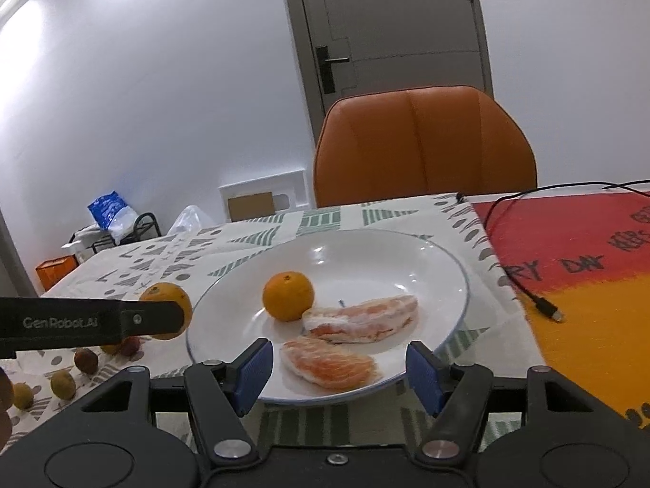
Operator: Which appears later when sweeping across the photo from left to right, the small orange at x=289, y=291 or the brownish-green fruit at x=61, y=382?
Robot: the small orange
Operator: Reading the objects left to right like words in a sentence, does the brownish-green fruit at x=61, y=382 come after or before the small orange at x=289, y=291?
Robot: before
